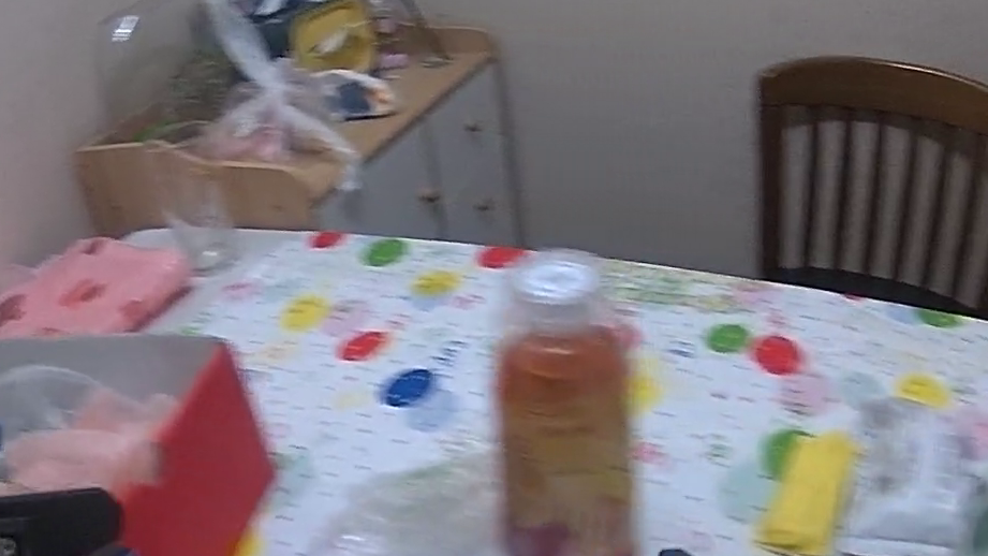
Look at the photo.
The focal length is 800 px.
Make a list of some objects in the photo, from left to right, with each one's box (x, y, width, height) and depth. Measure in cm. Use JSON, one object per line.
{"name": "wooden cabinet", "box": [77, 27, 445, 219], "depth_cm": 113.0}
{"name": "clear drinking glass", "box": [146, 122, 91, 152], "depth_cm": 79.1}

